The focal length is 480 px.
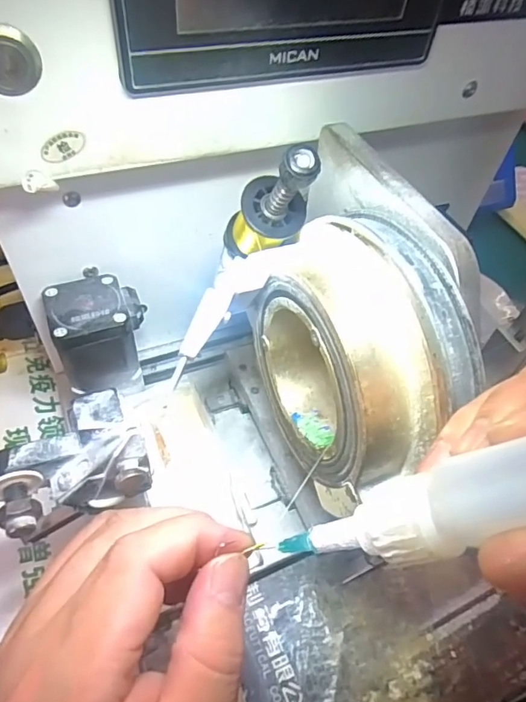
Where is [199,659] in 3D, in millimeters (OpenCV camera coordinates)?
(-19, 94, 146)

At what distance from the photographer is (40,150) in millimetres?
186

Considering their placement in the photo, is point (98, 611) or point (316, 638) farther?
point (316, 638)

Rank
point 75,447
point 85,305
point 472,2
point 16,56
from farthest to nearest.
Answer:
1. point 85,305
2. point 472,2
3. point 75,447
4. point 16,56

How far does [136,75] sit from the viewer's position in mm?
175

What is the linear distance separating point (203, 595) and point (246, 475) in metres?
0.151

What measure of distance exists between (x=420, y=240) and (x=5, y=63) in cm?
15.2

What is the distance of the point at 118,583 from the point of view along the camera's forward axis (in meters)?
0.143

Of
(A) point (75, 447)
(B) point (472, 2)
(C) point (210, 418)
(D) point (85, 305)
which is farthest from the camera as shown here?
(C) point (210, 418)

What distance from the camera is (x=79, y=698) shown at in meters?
0.128

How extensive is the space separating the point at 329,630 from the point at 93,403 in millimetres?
186

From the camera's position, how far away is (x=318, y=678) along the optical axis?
257mm

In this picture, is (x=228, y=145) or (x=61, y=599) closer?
(x=61, y=599)

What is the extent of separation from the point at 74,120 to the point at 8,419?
0.230m

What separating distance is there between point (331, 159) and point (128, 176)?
4.28 inches

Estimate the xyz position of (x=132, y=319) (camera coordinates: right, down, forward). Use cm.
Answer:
(-7.3, -1.7, 26.9)

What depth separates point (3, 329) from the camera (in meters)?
0.331

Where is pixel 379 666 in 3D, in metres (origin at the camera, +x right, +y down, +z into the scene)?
(0.064, 0.172, 0.263)

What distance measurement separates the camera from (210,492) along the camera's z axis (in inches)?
11.63

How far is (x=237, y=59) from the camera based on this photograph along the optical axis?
7.27 inches

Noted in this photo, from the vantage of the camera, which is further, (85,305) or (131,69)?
(85,305)

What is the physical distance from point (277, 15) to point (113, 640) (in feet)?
0.710

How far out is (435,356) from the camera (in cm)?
15.1
